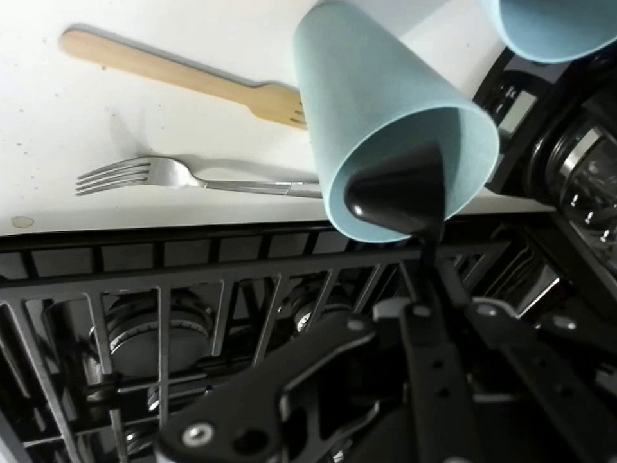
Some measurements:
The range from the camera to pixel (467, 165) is 24 cm.
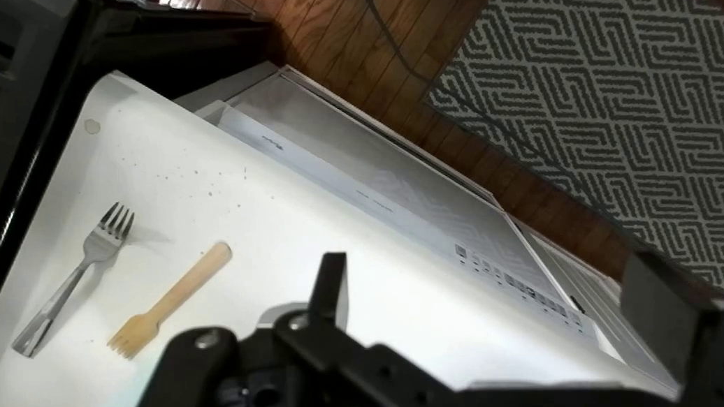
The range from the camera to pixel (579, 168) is 149 cm.
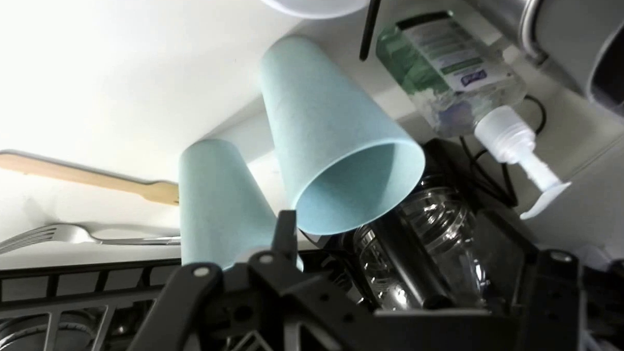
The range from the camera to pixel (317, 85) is 24 cm.
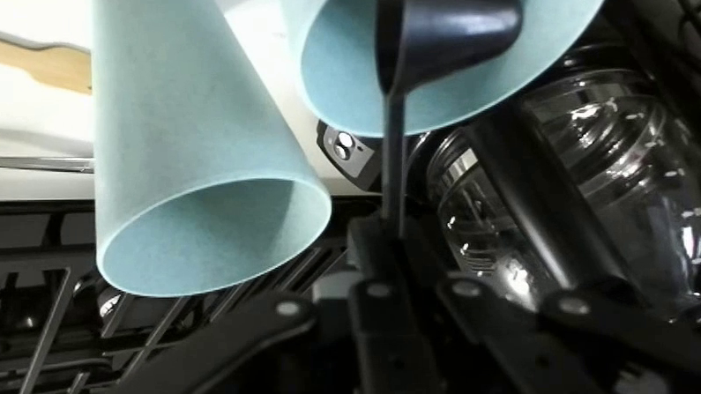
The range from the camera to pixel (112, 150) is 22 cm.
